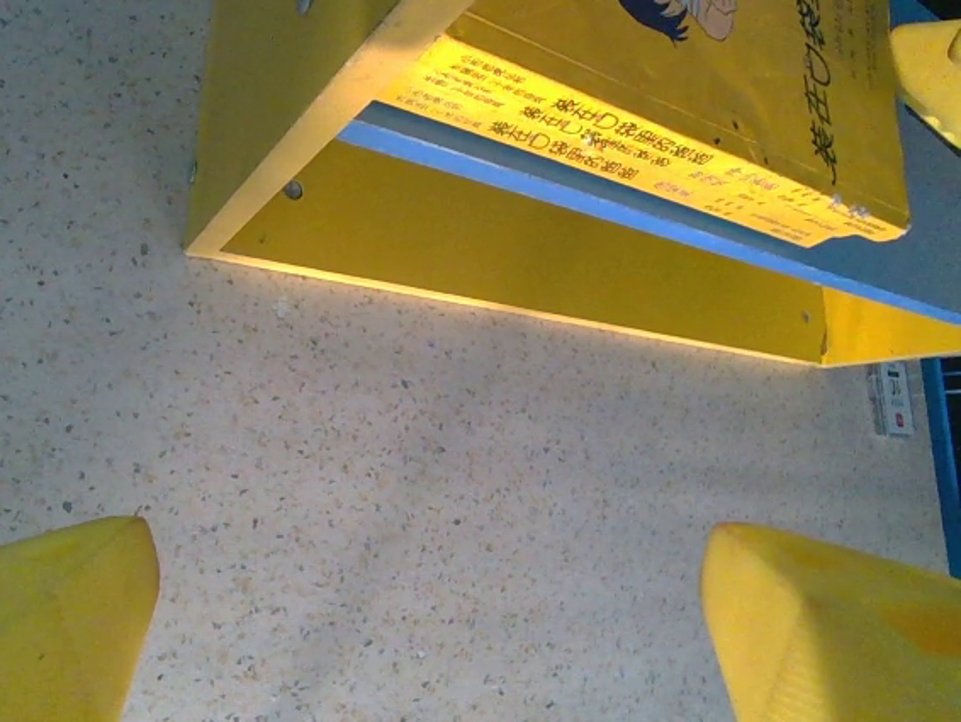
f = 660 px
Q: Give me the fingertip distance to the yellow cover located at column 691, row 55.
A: 16.1 centimetres
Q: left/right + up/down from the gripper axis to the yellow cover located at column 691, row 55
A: right 7.4 centimetres, up 5.4 centimetres
